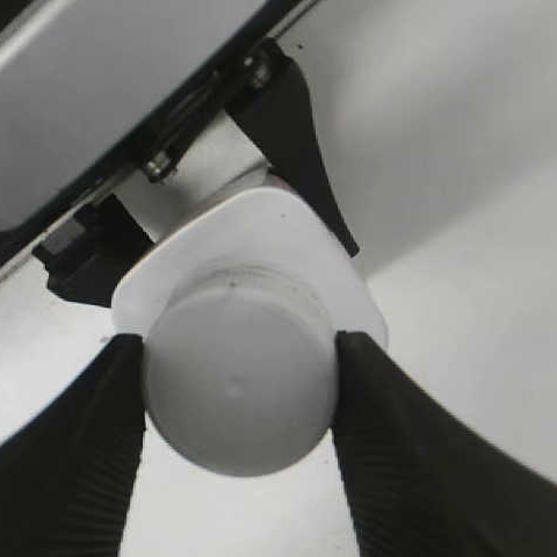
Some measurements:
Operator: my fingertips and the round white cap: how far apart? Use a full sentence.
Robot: The round white cap sits 0.015 meters from the gripper's fingertips.
